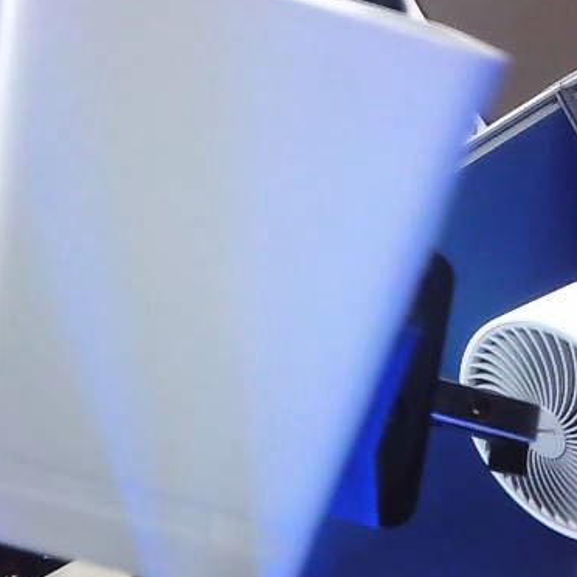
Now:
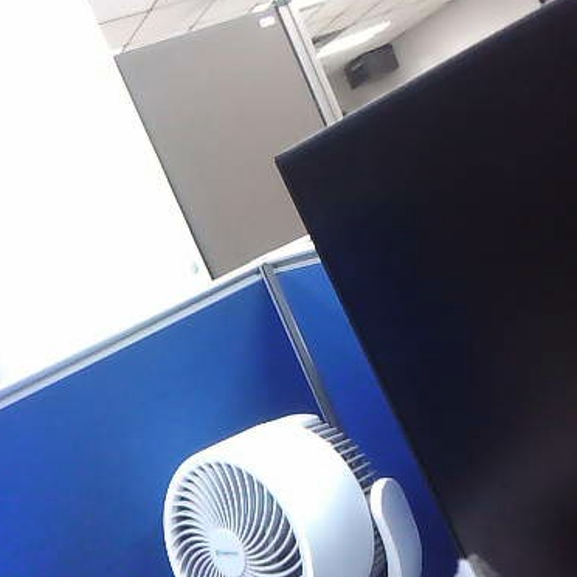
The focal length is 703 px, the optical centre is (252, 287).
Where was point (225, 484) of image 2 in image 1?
[533, 353]
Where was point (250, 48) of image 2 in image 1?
out of view
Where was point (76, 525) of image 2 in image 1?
hidden
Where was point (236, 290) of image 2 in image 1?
[527, 127]
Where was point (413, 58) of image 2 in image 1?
out of view
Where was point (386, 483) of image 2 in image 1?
out of view
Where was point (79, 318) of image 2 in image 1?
hidden
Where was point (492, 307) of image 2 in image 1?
out of view
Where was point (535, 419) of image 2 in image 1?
out of view
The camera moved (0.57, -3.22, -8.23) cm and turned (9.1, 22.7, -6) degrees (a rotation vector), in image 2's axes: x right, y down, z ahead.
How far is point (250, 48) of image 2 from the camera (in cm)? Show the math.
In image 1: out of view, so can't triangulate
Depth by eye: about 203.0 cm
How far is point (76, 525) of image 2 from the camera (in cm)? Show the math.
In image 1: hidden, so can't triangulate
Depth by eye: about 77.3 cm
